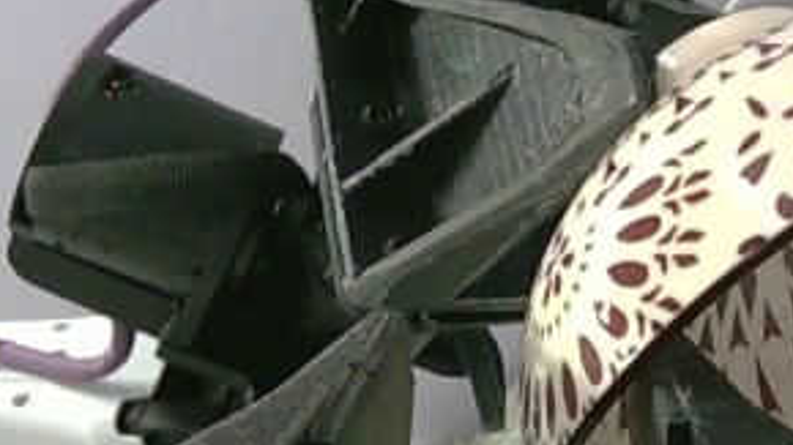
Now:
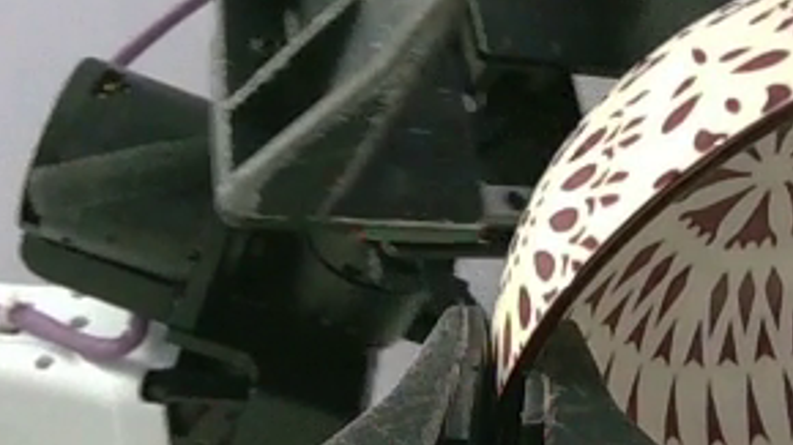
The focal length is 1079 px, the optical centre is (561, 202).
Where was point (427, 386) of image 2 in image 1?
on the gripper
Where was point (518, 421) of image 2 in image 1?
on the gripper
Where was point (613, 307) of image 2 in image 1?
hidden
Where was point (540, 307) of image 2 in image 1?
moved
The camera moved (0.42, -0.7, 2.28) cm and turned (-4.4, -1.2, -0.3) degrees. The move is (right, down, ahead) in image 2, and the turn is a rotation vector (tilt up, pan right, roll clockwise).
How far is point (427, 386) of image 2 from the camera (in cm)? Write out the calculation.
Same point in image 1: it moves with the camera, so can't triangulate
Depth ≈ 11.2 cm
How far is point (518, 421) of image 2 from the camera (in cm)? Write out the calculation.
Same point in image 1: it moves with the camera, so can't triangulate
Depth ≈ 10.2 cm
